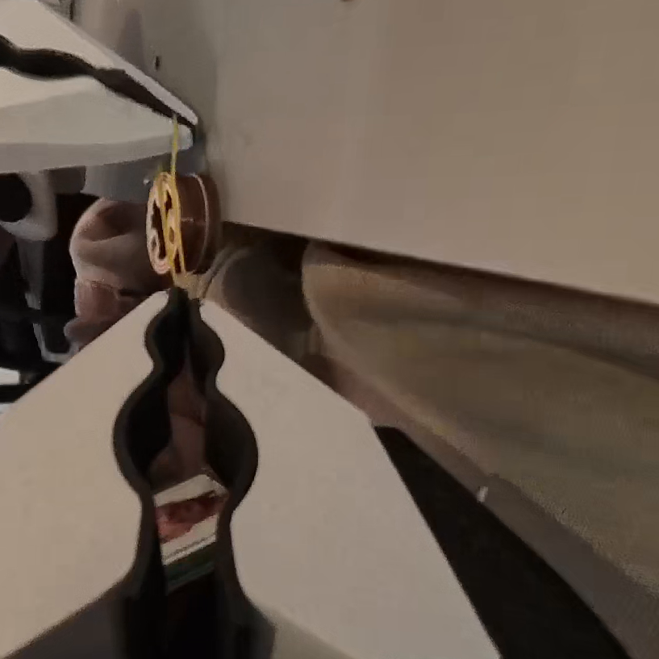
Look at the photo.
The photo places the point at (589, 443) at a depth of 86 mm.
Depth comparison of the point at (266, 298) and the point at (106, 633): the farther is the point at (266, 298).
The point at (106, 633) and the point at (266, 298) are 96 mm apart.
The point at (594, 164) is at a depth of 77 mm.
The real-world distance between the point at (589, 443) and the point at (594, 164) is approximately 32 mm.
